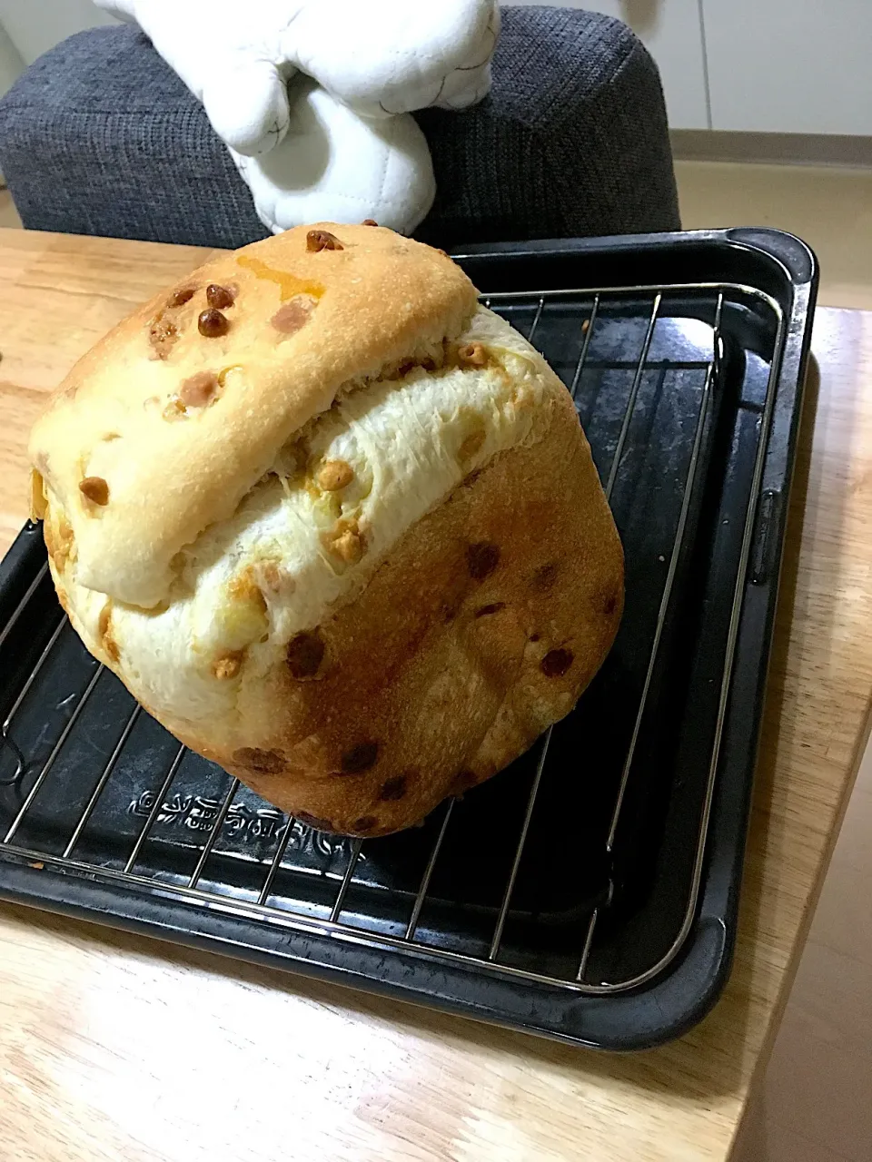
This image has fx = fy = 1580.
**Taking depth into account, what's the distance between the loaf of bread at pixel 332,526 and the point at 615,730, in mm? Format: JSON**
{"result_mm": 140}

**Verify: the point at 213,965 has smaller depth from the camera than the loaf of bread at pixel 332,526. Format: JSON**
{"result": false}

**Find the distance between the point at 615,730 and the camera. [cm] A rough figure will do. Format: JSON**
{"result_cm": 53}

